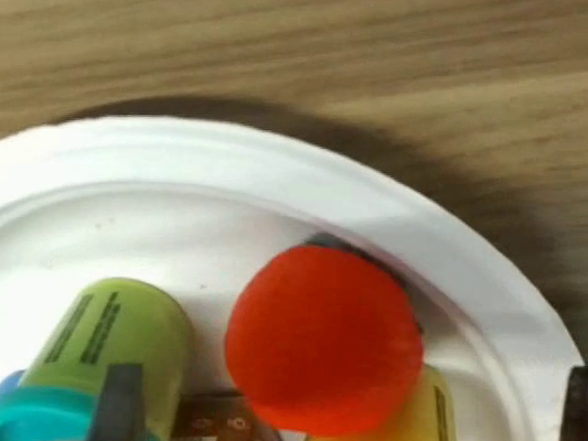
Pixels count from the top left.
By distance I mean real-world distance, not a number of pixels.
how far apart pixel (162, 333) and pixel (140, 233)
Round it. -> 3 centimeters
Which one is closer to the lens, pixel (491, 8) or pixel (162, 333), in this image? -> pixel (491, 8)
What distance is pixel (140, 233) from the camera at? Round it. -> 21 centimeters
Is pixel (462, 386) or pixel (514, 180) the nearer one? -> pixel (514, 180)
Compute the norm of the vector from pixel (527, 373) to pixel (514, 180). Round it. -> 5 centimeters
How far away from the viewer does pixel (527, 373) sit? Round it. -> 20 centimeters
